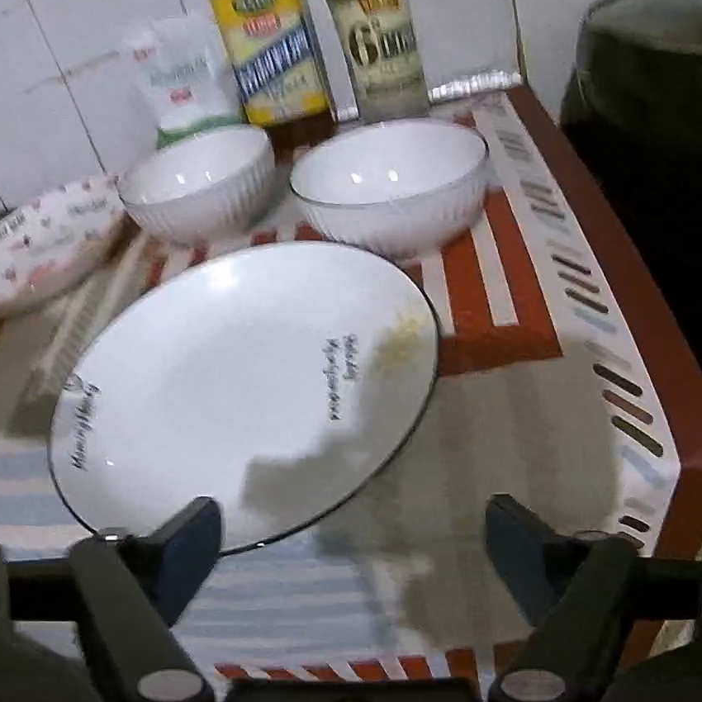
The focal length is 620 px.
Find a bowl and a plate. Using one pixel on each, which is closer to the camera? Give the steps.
Bowl: pixel (219, 187), depth ≈ 38.4 cm
Plate: pixel (269, 377), depth ≈ 32.1 cm
Comparison: 32.1 < 38.4
Closer to the camera: plate
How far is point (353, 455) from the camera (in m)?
0.27
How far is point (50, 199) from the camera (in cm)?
55.2
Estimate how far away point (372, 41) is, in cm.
46.1
